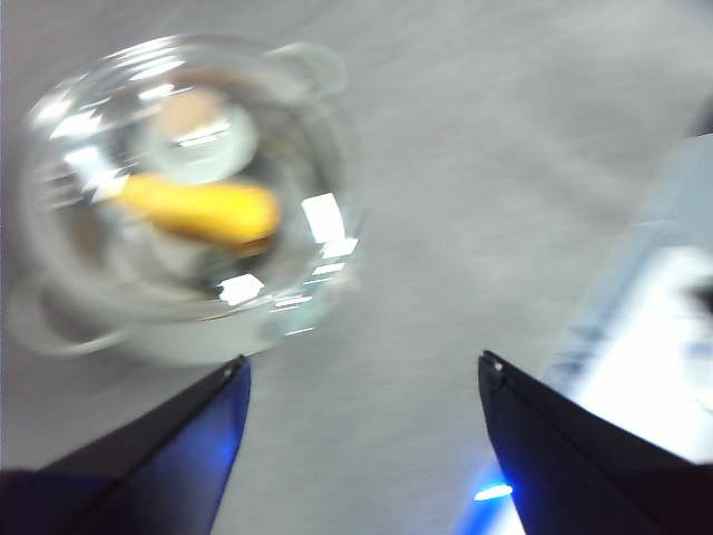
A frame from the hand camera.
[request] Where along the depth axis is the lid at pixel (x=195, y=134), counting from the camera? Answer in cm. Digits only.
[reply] 33.2
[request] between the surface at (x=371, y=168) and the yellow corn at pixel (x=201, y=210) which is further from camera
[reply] surface at (x=371, y=168)
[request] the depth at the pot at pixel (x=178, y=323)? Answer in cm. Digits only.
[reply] 34.0
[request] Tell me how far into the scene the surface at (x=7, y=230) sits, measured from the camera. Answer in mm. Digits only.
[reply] 490
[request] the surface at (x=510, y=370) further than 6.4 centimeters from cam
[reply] Yep.
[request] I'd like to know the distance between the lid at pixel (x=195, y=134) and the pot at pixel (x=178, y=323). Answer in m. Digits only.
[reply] 0.126
